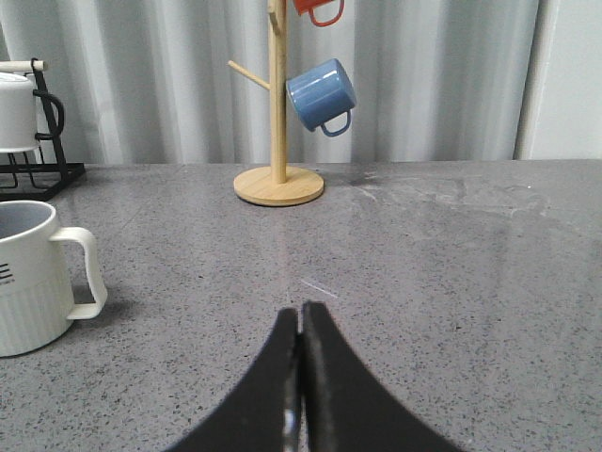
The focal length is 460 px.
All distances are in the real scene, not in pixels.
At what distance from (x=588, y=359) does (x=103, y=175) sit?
2.170 feet

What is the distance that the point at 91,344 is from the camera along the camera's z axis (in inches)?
14.11

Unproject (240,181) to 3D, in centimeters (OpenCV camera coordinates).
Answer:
(-8.1, -4.8, 64.8)

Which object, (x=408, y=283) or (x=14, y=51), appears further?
(x=14, y=51)

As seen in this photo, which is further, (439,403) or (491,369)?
(491,369)

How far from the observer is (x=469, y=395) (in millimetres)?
303

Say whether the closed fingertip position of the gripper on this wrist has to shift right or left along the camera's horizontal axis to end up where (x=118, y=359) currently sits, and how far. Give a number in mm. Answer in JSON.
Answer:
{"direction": "left", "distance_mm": 134}

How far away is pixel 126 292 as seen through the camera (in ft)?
1.386

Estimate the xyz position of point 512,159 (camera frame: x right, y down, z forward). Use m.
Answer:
(0.350, -0.091, 0.763)

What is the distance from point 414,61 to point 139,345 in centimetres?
58.2

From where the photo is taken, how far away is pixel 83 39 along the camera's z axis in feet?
2.342

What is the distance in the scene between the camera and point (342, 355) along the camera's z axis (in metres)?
0.088

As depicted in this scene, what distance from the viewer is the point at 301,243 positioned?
502 millimetres

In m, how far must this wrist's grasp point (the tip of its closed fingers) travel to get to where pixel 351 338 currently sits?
0.251

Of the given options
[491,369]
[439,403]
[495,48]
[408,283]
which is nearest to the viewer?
[439,403]

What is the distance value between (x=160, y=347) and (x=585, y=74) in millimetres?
698

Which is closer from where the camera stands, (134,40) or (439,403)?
(439,403)

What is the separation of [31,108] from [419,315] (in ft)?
1.718

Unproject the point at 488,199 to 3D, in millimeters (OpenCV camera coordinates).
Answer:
(247, -21, 604)

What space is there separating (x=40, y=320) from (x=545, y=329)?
38.3 centimetres

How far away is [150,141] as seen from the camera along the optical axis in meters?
0.791

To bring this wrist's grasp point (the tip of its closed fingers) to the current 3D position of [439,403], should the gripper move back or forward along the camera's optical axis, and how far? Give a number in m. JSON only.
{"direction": "forward", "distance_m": 0.181}

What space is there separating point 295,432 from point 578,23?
778mm

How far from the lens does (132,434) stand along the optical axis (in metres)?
0.282

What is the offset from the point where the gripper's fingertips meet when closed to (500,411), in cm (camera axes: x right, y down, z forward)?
(12.3, 9.0, 17.4)

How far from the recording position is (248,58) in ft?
2.329

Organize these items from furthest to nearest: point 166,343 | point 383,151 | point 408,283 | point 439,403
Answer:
point 383,151, point 408,283, point 166,343, point 439,403
